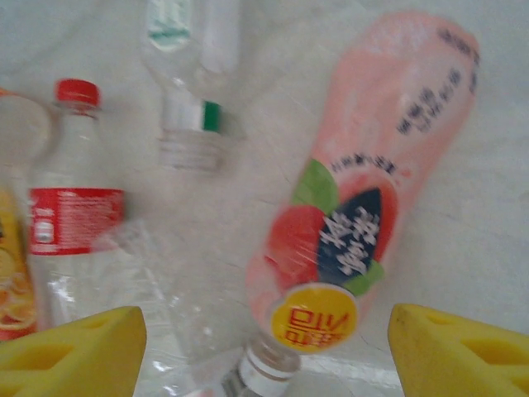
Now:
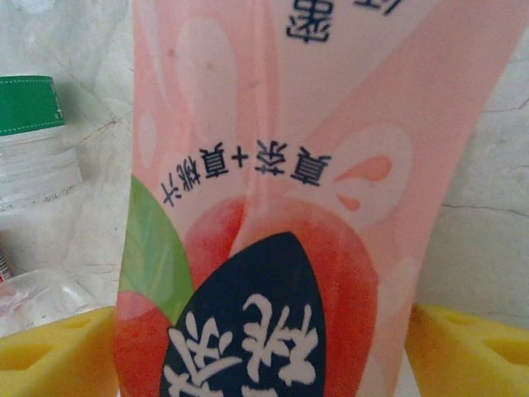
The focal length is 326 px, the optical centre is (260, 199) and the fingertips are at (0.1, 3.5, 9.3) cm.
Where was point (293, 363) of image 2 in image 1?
[369, 235]
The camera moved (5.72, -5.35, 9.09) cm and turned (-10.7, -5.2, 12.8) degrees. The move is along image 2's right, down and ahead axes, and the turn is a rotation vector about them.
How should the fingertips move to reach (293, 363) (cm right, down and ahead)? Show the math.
In image 1: (369, 235)
Lens distortion: small
With the camera's turn undone = (369, 235) rotated by (10.7, 5.2, -12.8) degrees = (402, 145)
Parallax in y = 145 - 363 = -218 px
Pixels from centre = 145 - 199 = -54 px
Depth = (focal length * move down - pixels from centre * move ahead) / parallax = (326 * (-5.35) - (-54) * 9.09) / (-218) = (-1744.1 - (-490.86)) / (-218) = -1253.24 / (-218) = 5.7 cm
Right of the camera = (x - centre x) * depth / focal length = (293 - 260) * 5.7 / 326 = 0.6 cm
Down from the camera = (y - centre y) * depth / focal length = (363 - 199) * 5.7 / 326 = 2.9 cm
From the fingertips = (right, down, depth) - fingertips = (0.6, 2.9, 5.7) - (0.1, 3.5, 9.3) = (0.5, -0.6, -3.6) cm
Between the fingers? no
